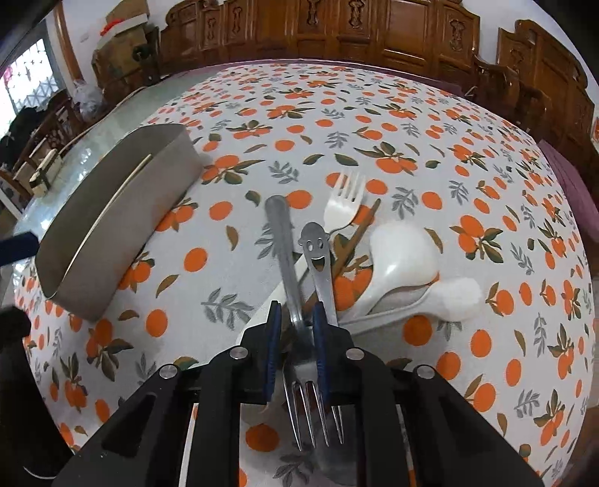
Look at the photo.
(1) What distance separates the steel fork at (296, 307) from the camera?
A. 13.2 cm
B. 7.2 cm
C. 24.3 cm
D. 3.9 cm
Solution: A
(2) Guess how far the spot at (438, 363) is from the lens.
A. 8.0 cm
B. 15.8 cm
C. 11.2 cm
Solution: C
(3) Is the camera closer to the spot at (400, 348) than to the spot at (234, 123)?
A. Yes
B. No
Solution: A
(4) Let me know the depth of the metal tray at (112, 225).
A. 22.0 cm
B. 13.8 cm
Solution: B
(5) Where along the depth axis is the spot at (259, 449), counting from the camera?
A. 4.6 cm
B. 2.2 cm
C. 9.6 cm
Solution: C
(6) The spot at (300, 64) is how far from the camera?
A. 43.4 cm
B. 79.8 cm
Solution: A
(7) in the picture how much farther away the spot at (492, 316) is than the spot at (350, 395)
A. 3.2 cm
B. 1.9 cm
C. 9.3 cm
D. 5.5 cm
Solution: D
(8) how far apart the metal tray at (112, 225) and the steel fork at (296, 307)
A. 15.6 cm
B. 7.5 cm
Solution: A
